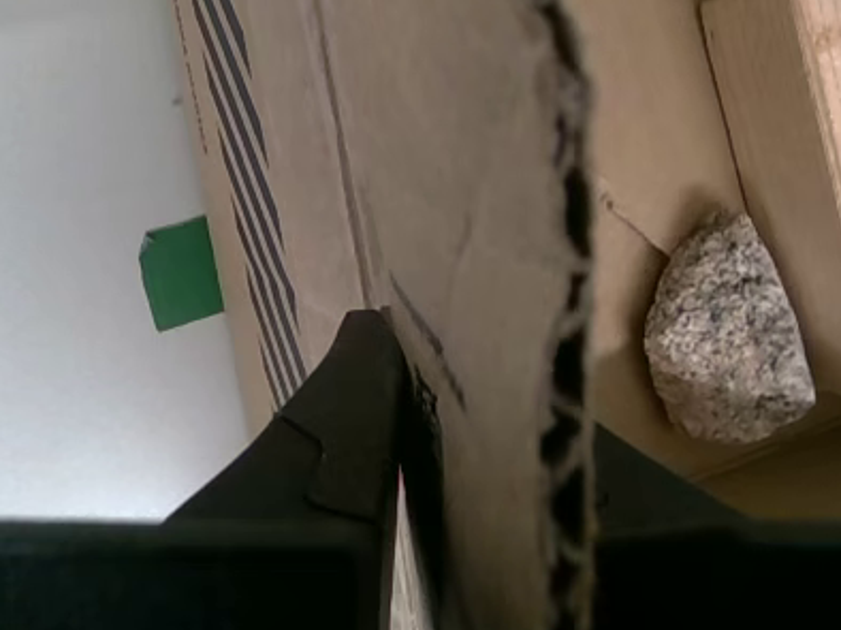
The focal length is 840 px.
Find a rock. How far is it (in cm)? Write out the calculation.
Pixel: (722, 338)
Opposite edges: (683, 243), (758, 439)
Span in pixels = sqrt((758 - 683)**2 + (439 - 243)**2) = 210 px
Actual span ~ 6.1 cm
Distance from the camera = focal length * actual span / span in pixels = 840 * 6.1 / 210 = 24.4 cm
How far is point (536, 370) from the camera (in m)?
0.061
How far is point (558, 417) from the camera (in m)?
0.061
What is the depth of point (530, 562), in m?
0.061
